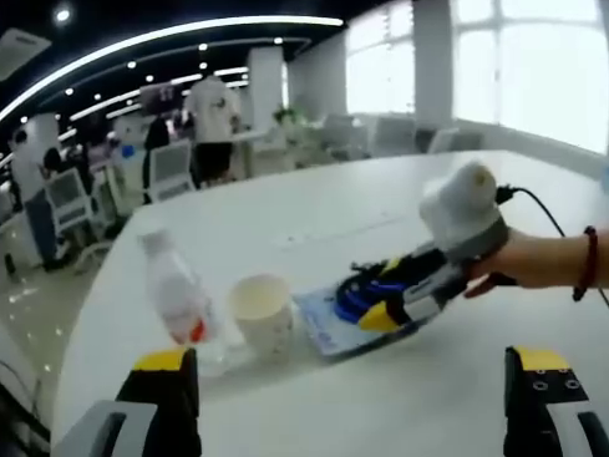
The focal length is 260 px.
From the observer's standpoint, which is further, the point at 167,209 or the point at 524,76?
the point at 524,76

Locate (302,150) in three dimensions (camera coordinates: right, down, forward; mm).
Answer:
(-48, -939, 3092)

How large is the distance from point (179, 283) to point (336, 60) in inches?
200.19

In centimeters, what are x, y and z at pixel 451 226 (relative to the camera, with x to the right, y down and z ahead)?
(11.8, -0.3, 19.0)

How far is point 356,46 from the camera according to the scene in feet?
11.57

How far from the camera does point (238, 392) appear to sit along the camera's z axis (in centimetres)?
23.3

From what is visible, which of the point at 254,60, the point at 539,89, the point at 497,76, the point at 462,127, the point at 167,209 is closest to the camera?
the point at 167,209

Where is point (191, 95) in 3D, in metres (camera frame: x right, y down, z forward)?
(-1.117, -1.242, 2.117)

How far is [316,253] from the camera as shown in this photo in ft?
1.55

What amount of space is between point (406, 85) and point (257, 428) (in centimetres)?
361.8

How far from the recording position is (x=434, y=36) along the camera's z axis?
217.1cm

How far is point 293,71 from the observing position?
19.876 feet

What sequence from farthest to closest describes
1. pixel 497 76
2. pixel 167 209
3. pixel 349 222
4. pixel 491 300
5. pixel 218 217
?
pixel 497 76, pixel 167 209, pixel 218 217, pixel 349 222, pixel 491 300

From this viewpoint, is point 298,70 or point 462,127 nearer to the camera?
point 462,127

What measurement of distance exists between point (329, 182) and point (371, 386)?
72.0cm

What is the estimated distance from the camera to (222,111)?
2.29 metres

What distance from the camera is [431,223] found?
0.675ft

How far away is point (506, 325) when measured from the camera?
0.25 metres

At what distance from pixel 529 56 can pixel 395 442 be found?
2.72 metres

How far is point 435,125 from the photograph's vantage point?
2575 mm

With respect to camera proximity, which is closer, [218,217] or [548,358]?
[548,358]

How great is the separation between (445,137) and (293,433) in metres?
1.54

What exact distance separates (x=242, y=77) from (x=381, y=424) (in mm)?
7049
